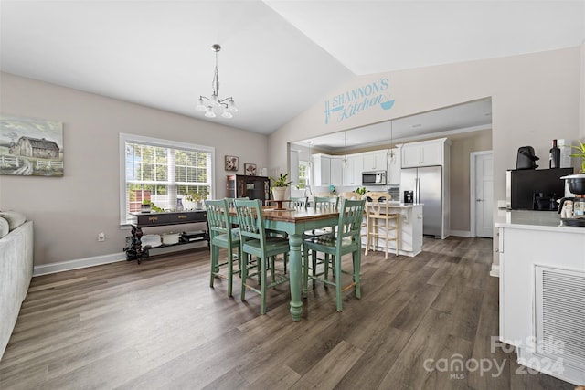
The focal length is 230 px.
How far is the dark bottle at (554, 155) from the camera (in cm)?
235.8
